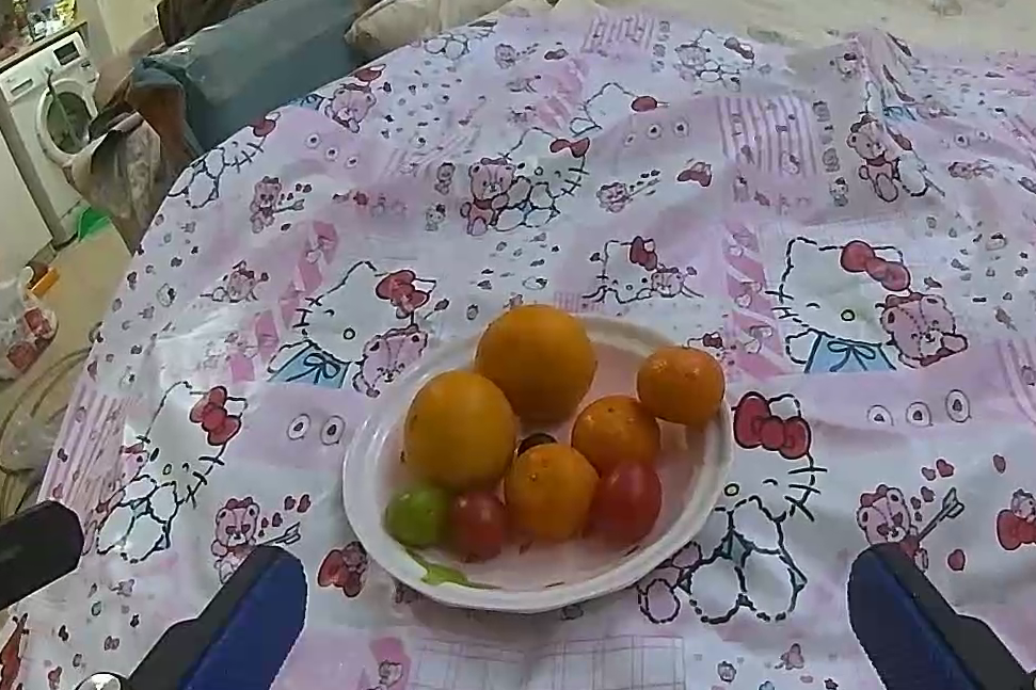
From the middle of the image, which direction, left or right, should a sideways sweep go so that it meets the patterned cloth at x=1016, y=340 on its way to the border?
right

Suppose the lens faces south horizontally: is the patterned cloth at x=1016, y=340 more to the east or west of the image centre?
west

